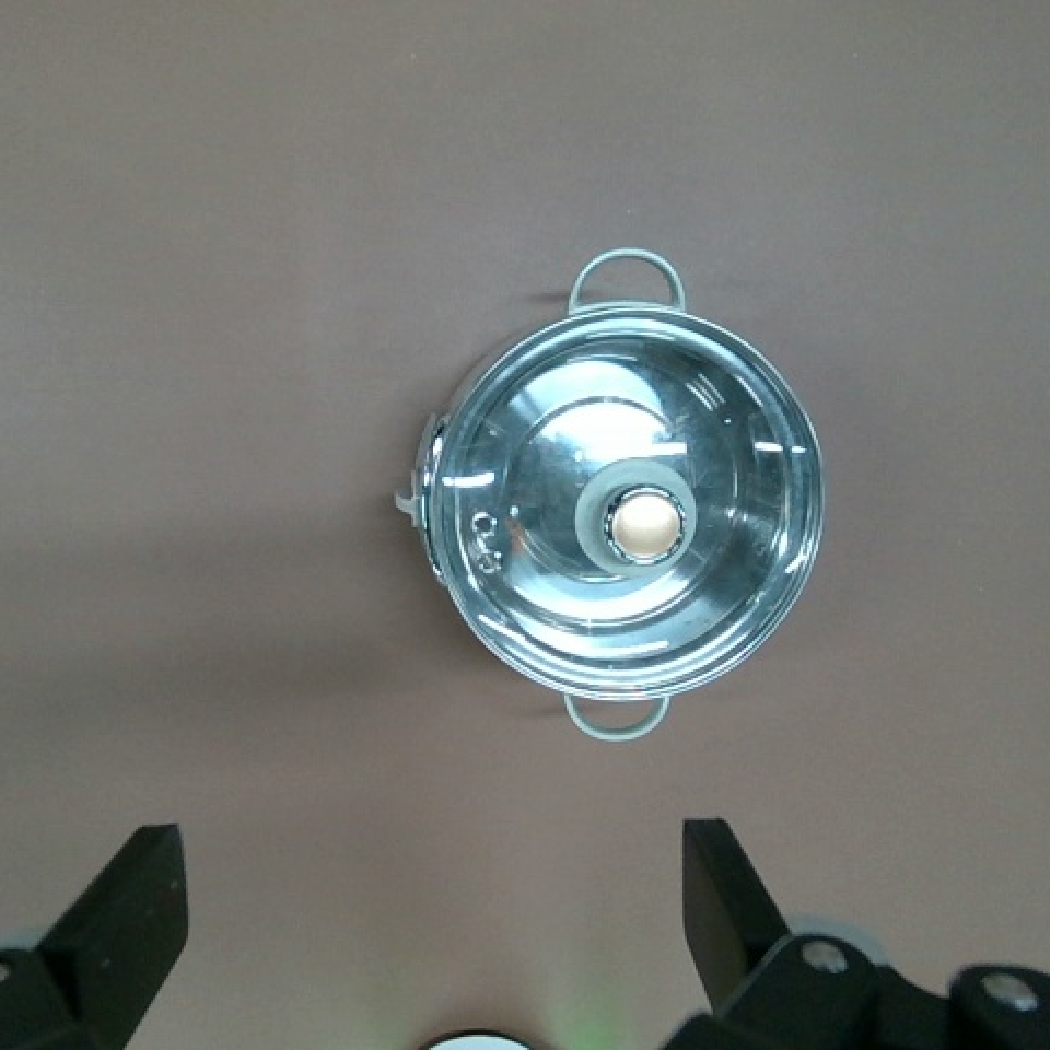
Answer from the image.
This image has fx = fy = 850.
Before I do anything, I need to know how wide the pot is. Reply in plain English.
9.7 inches, roughly.
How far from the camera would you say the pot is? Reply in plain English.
18.6 inches from the camera.
